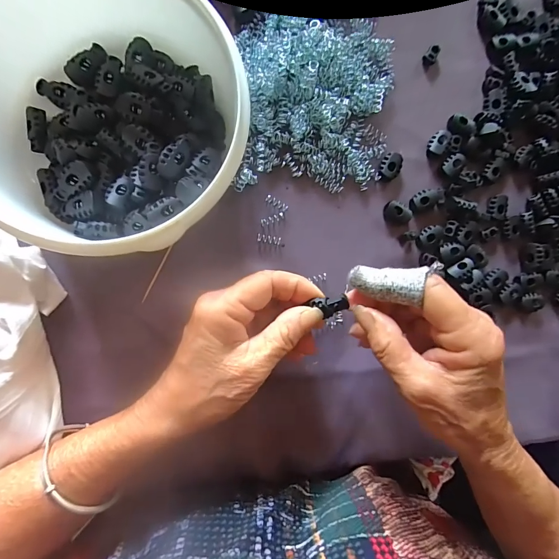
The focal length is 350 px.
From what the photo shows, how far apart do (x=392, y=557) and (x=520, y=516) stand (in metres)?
0.094

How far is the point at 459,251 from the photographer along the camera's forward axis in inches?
11.16

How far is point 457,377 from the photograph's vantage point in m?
0.189

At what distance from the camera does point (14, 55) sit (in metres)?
0.216

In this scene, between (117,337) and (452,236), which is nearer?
(117,337)

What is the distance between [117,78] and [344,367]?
0.269m

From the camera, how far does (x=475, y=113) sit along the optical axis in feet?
0.950

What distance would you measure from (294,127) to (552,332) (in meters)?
0.287

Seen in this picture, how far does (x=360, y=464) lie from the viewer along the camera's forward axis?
282mm

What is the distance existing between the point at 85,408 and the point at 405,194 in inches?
11.74

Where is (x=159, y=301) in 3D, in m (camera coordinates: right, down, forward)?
(-0.090, 0.017, 0.260)

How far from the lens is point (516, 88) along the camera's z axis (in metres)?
0.285

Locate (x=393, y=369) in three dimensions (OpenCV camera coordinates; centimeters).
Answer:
(6.6, 5.2, 20.0)

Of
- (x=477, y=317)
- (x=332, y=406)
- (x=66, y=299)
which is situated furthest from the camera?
(x=332, y=406)

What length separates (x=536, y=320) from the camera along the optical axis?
1.007 ft

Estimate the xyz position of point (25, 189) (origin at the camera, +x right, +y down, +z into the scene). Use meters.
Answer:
(-0.164, -0.058, 0.223)

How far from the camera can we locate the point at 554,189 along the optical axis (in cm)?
29.0

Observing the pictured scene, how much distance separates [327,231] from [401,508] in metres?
0.205

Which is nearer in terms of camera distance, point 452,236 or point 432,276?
point 432,276

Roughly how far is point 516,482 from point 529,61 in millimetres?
323

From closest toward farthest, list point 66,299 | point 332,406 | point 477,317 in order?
point 477,317 < point 66,299 < point 332,406

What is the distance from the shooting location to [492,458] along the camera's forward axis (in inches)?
7.88

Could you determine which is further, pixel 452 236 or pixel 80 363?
pixel 452 236
